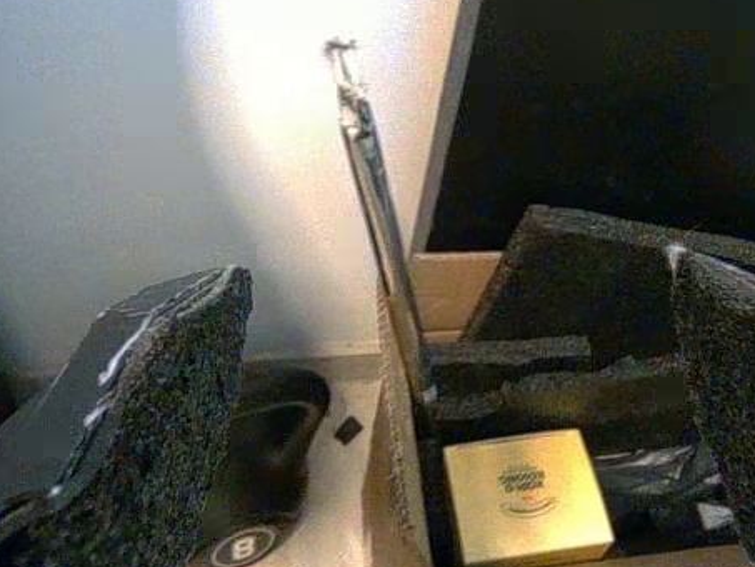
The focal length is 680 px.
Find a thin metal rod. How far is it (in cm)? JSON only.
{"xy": [372, 182], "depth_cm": 38.1}
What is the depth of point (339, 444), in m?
0.774
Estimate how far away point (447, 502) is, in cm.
43.0
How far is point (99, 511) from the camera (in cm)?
6.3
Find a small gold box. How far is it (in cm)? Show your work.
Pixel: (527, 497)
Endpoints: (452, 511), (600, 490)
Span in pixels = sqrt((600 - 452)**2 + (511 - 490)**2) = 149 px
True span ~ 9.5 cm
Distance from the camera = focal length * true span / span in pixels = 680 * 9.5 / 149 = 43.4 cm
